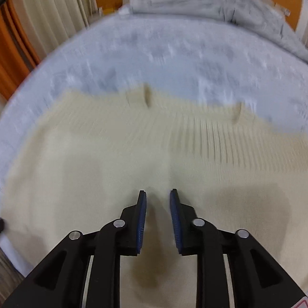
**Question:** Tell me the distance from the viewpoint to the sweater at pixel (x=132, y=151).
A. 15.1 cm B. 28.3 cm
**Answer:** A

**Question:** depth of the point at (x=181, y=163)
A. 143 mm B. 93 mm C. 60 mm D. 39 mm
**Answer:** A

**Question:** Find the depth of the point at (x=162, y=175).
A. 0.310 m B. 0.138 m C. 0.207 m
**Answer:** B

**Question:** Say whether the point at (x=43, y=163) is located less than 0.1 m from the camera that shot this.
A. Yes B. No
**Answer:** B

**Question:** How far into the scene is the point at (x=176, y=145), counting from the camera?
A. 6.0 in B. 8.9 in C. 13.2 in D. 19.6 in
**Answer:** A

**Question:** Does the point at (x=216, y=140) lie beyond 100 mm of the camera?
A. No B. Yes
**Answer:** B

